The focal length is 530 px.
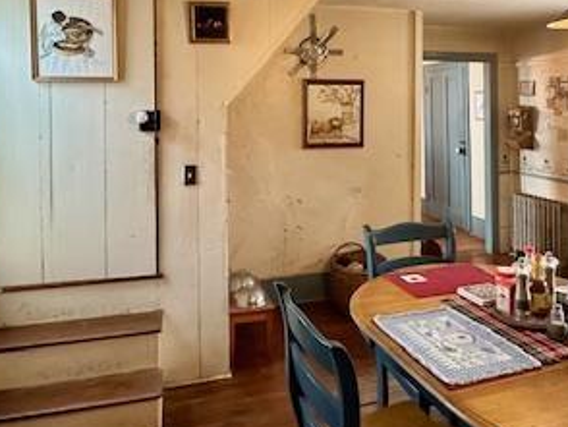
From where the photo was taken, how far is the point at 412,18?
389 centimetres

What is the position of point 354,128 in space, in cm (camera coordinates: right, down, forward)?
(56, -68, 399)

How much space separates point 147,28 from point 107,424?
189 cm

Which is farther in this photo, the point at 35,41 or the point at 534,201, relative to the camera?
the point at 534,201

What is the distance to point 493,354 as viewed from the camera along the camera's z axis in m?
1.50

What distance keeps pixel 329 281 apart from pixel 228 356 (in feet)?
3.96

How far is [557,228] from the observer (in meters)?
4.54

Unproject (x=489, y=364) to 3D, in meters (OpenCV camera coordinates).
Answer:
(0.55, 0.38, 1.45)

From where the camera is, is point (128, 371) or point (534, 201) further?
point (534, 201)

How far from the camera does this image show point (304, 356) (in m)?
1.53

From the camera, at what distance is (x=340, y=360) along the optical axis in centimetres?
129

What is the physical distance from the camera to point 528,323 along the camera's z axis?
166cm

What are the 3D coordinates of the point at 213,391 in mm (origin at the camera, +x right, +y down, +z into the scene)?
(-358, 900, 3049)

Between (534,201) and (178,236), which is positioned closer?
(178,236)

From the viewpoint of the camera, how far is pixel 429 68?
618 cm

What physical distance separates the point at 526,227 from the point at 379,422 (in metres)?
3.65

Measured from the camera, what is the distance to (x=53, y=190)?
8.94ft

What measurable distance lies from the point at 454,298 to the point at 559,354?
505 millimetres

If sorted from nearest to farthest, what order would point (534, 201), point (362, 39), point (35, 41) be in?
point (35, 41)
point (362, 39)
point (534, 201)

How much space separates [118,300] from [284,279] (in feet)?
4.96

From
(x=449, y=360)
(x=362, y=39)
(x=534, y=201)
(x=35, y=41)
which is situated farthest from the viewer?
(x=534, y=201)

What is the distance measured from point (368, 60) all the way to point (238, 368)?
232 centimetres

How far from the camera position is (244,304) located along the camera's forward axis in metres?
3.30
